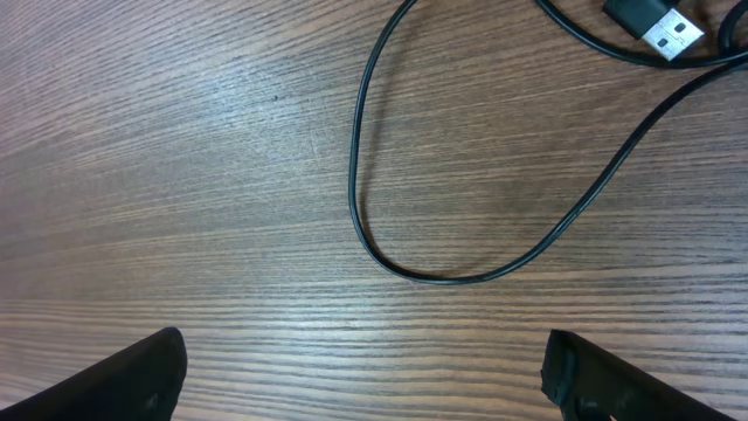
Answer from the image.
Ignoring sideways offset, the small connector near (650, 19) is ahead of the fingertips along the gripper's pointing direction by 7 cm.
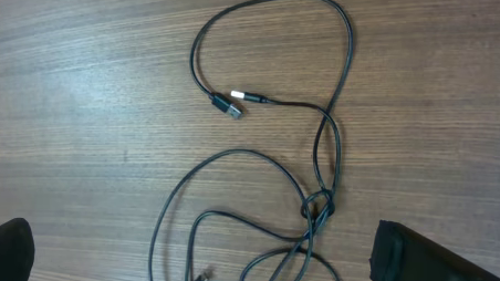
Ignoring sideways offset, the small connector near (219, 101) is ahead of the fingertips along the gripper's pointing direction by 24 cm.
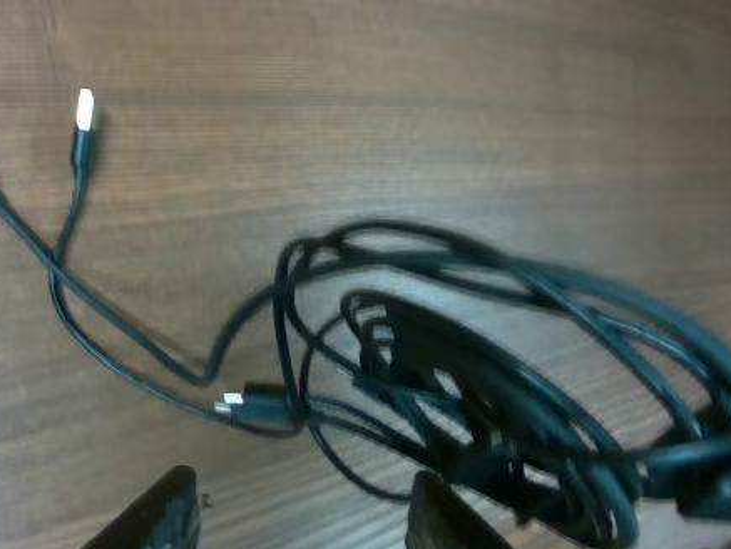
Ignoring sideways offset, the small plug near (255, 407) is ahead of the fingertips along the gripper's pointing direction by 14 cm.
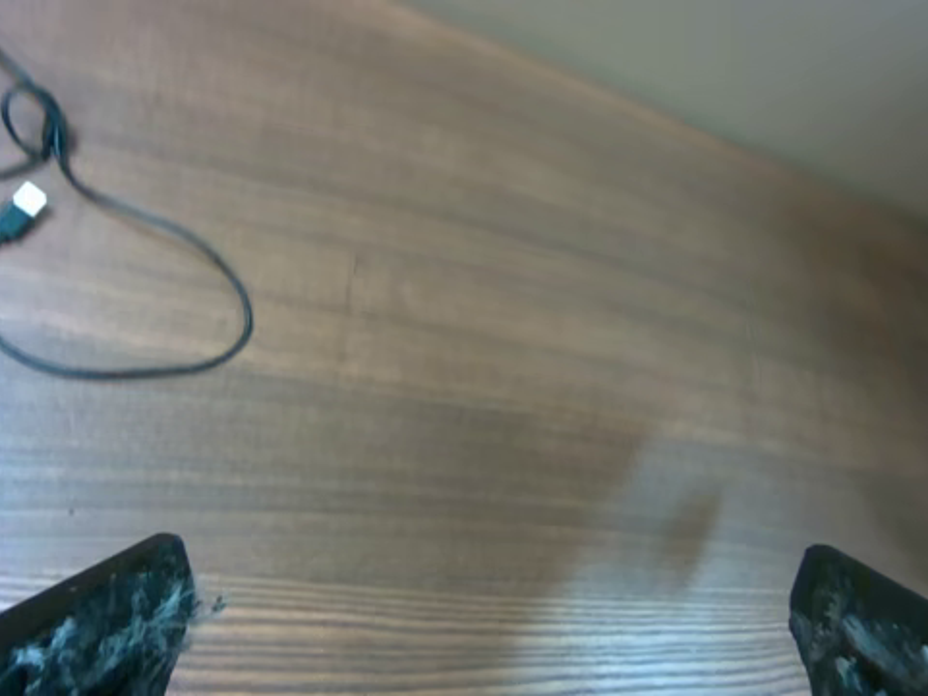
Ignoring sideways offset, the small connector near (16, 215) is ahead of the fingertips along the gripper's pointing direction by 27 cm.
